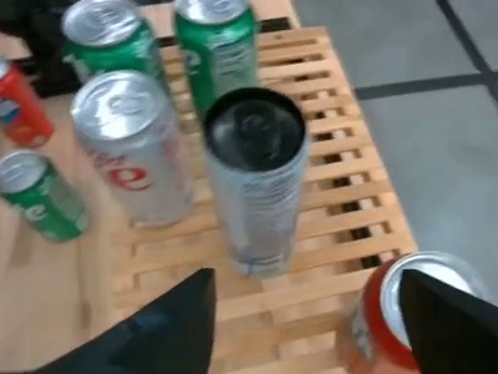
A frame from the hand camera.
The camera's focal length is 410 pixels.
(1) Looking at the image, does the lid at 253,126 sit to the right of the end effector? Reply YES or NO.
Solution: NO.
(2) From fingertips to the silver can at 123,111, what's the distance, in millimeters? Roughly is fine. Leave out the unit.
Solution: 196
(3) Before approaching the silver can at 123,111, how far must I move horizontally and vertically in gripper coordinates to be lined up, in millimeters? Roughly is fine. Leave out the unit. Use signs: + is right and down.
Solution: (-107, -31)
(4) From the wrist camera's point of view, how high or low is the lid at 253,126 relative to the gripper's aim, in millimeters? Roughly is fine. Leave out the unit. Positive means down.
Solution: -28
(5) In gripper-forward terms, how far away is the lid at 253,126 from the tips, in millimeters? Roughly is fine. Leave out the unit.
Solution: 112
